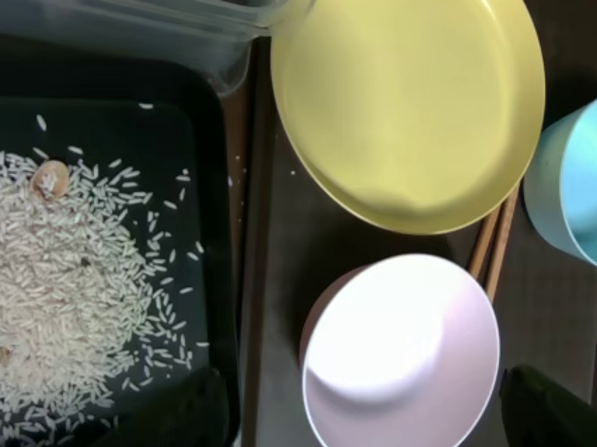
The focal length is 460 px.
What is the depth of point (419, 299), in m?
0.28
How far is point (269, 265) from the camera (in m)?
0.26
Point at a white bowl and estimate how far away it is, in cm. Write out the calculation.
Pixel: (400, 339)
Edges: (303, 365), (498, 365)
Size in pixels = 498 - 303 = 195 px
Physical size ≈ 11.3 cm
Distance from the camera = focal length × physical size / size in pixels = 460 × 11.3 / 195 = 26.7 cm
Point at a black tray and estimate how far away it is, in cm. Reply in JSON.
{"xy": [3, 86], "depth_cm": 19.5}
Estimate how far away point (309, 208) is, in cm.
26.3
